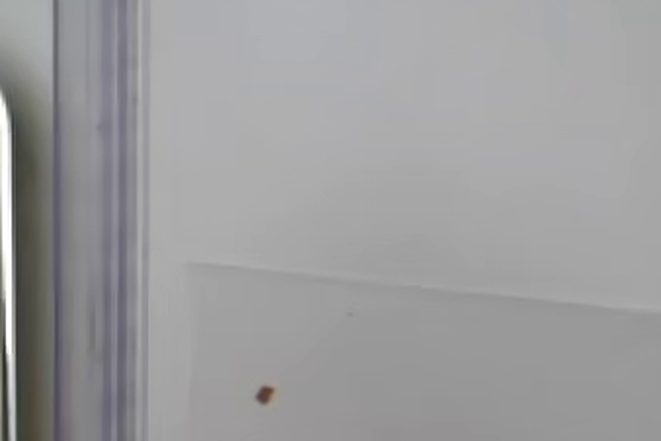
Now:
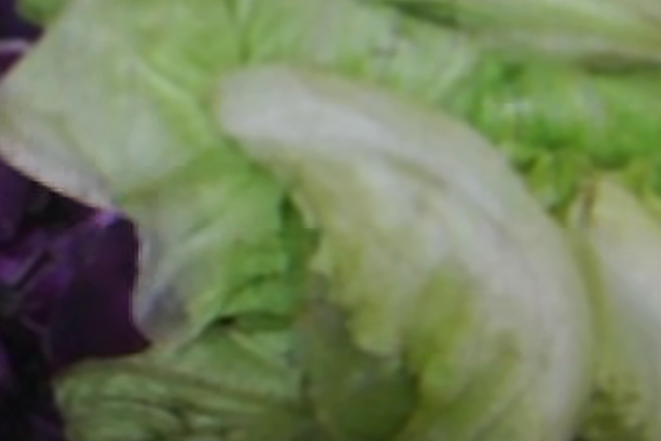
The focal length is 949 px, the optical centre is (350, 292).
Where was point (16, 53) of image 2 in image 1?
out of view
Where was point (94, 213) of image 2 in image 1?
out of view
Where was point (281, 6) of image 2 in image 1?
out of view
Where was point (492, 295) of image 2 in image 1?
out of view
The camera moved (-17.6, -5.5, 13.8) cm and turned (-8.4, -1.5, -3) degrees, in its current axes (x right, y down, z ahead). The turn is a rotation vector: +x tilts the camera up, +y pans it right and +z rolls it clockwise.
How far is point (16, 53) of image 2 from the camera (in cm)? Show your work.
In image 1: out of view, so can't triangulate
Depth by eye ≈ 10.5 cm
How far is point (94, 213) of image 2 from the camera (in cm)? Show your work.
In image 1: out of view, so can't triangulate
Depth by eye ≈ 10.9 cm
